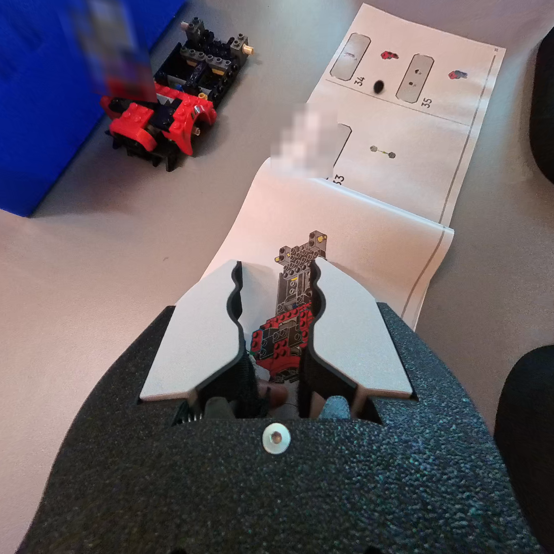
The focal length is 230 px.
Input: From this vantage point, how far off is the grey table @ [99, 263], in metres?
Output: approx. 0.151 metres
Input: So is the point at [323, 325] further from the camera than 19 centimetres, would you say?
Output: no
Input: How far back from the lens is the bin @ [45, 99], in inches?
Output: approx. 5.5 inches
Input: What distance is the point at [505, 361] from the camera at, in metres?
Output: approx. 0.131 metres
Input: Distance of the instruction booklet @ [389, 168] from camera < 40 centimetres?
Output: yes
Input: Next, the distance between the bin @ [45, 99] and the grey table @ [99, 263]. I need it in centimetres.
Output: approx. 10.3 centimetres
